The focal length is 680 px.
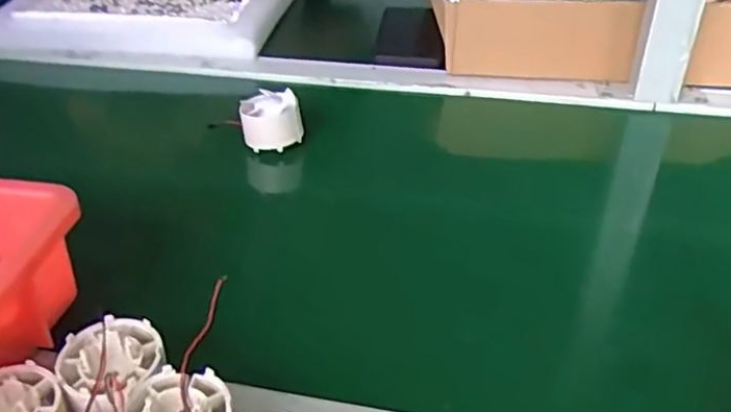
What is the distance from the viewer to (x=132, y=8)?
0.783m

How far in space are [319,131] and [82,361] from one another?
40.3cm

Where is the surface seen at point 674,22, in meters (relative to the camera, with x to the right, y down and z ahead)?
(0.277, -0.165, 0.624)

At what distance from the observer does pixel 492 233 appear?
20.21 inches

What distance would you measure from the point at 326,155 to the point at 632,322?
41.2 centimetres

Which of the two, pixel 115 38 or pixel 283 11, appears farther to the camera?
pixel 283 11

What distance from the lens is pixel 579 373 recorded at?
83.3 centimetres

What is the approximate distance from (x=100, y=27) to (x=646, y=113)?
588 millimetres

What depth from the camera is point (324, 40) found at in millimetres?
1135

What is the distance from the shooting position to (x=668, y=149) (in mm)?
706

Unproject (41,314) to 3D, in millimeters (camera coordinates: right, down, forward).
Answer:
(-186, 62, 384)

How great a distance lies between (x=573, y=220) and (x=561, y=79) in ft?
0.519

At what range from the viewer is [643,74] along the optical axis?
0.657m

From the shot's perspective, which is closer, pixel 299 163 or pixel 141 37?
pixel 299 163

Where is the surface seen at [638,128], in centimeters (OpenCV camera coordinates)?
(27.3, -7.7, 69.6)

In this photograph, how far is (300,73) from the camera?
2.368ft

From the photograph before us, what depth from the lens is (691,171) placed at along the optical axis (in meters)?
0.720

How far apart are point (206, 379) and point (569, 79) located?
0.523 metres

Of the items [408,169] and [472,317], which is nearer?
[472,317]

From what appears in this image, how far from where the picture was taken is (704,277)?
0.783 m

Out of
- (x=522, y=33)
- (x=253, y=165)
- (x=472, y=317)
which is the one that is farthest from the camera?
(x=522, y=33)

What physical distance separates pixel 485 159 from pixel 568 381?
292 mm

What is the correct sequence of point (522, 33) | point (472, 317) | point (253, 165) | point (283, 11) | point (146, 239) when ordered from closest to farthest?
1. point (472, 317)
2. point (253, 165)
3. point (522, 33)
4. point (283, 11)
5. point (146, 239)
